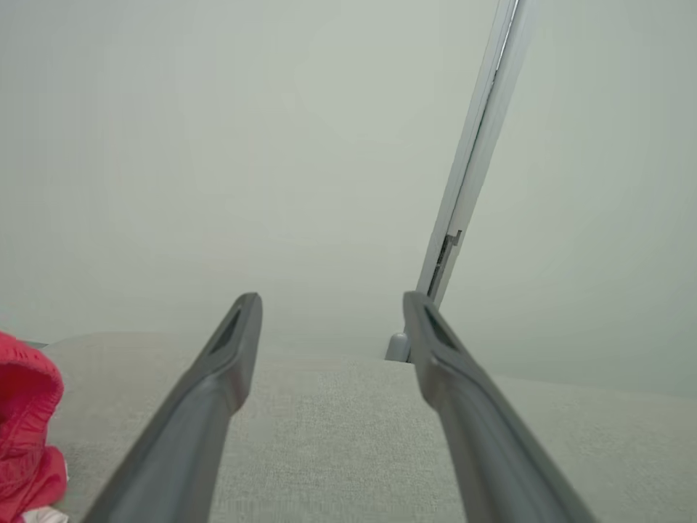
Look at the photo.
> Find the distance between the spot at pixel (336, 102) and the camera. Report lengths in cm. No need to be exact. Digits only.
64
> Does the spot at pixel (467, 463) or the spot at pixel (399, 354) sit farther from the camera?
spot at pixel (399, 354)
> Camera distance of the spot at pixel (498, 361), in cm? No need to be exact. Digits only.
86
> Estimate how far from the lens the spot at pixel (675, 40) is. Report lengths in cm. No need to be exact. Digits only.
63
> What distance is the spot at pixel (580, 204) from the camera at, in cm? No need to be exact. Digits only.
73
